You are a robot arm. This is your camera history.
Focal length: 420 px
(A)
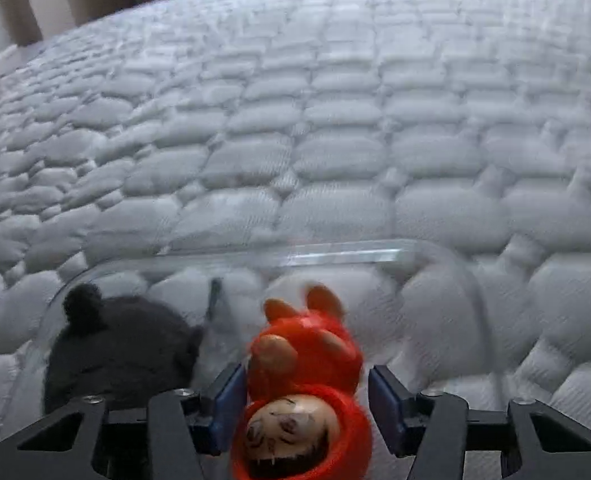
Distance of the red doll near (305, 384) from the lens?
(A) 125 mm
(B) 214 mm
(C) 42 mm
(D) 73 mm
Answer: (A)
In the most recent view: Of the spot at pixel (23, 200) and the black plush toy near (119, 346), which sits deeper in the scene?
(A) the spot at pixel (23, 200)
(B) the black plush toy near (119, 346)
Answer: (A)
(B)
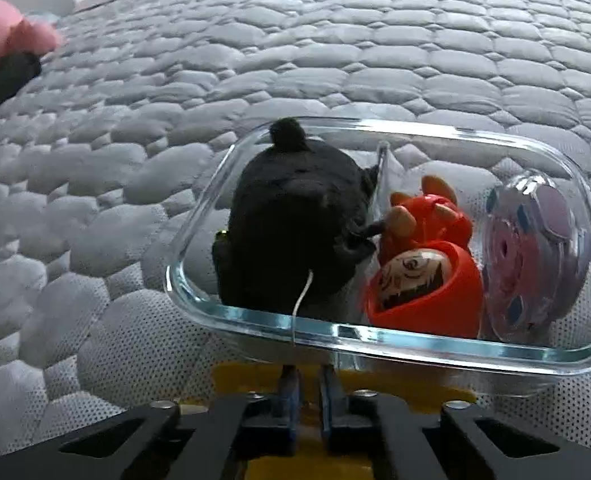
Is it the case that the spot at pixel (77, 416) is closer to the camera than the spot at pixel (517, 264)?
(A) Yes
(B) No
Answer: (B)
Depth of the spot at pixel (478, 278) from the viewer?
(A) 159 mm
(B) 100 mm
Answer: (A)
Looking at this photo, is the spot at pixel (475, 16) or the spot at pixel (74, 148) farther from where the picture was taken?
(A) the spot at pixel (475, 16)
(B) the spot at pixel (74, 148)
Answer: (A)
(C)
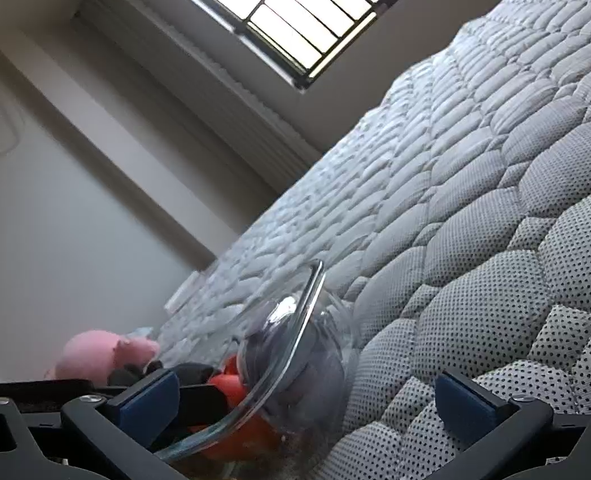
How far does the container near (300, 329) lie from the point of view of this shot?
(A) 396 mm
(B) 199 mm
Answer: (B)
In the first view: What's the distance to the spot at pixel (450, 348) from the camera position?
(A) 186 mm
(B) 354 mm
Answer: (A)
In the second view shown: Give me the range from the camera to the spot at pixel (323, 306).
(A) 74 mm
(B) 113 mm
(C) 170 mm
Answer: (C)
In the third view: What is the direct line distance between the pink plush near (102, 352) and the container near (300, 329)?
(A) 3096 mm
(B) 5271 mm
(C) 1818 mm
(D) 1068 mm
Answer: (D)
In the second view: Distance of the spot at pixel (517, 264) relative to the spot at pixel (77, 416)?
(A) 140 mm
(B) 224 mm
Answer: (B)
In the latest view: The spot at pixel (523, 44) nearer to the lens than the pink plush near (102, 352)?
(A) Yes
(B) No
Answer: (A)
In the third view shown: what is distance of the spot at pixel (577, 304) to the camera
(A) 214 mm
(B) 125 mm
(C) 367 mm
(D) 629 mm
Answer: (B)
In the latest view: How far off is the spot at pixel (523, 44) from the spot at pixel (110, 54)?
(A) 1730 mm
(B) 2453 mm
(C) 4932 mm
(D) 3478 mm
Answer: (B)
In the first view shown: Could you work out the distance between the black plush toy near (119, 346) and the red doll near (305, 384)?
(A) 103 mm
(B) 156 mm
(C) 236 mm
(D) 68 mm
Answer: (D)
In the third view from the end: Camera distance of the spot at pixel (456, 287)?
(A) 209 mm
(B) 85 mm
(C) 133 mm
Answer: (A)
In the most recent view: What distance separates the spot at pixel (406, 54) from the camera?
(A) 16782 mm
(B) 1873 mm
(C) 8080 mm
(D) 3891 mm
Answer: (B)
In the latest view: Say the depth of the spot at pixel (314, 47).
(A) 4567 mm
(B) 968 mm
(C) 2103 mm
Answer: (C)
